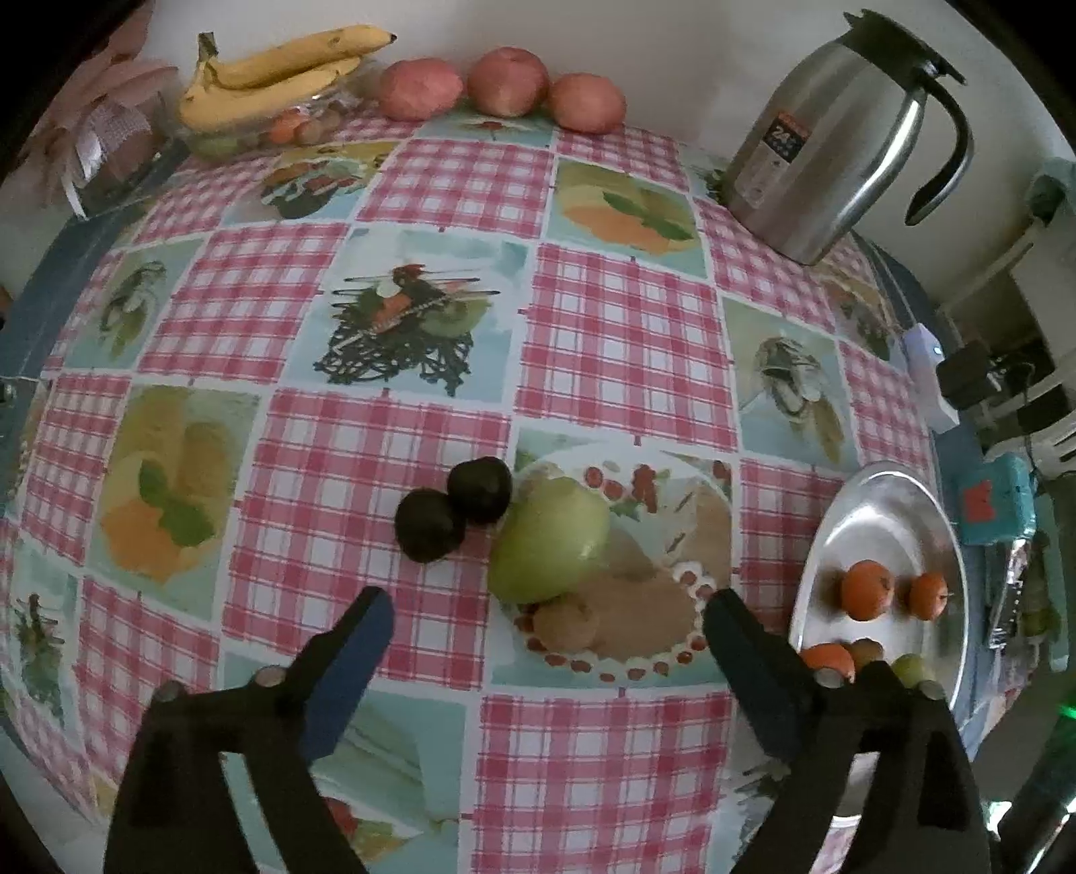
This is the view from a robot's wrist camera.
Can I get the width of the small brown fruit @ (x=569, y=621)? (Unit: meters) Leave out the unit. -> 0.025
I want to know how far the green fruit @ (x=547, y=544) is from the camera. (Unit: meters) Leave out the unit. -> 0.143
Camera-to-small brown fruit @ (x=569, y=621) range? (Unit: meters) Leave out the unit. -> 0.148
